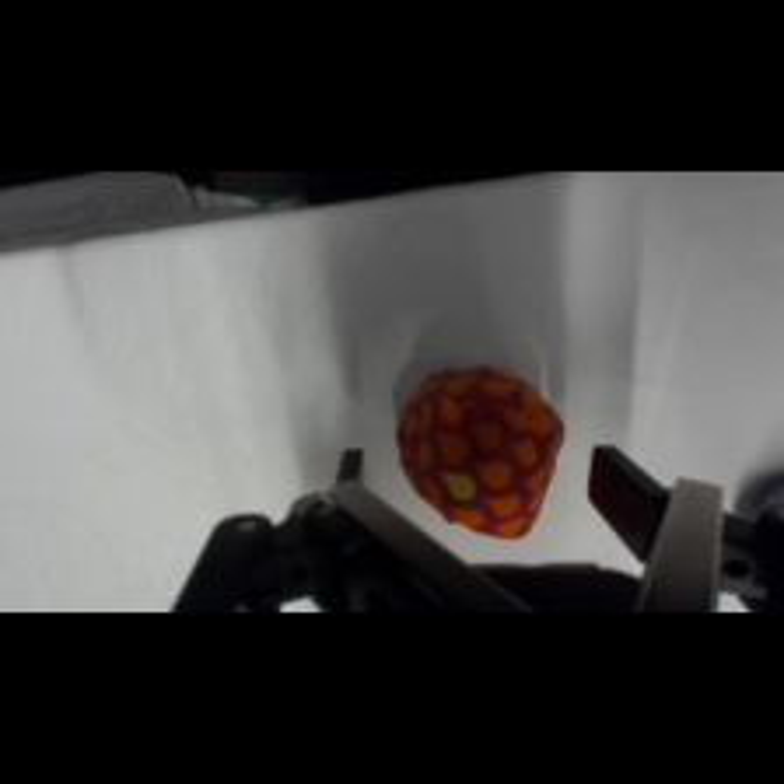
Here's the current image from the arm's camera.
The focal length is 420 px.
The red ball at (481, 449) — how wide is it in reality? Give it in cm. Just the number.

6.0

